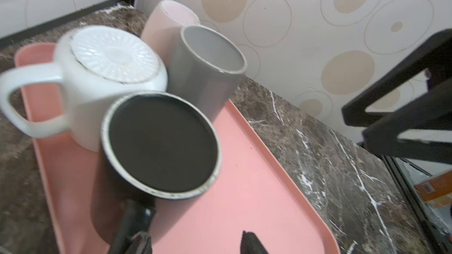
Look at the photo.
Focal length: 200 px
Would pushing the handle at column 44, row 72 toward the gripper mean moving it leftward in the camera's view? No
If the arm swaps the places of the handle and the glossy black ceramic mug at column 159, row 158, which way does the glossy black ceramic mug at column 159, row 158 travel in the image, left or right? Left
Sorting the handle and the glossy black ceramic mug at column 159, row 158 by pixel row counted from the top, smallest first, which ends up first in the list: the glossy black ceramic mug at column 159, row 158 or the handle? The handle
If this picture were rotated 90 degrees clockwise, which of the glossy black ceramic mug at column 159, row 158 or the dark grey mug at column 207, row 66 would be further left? The glossy black ceramic mug
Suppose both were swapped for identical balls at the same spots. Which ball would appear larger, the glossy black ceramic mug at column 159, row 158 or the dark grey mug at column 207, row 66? The glossy black ceramic mug
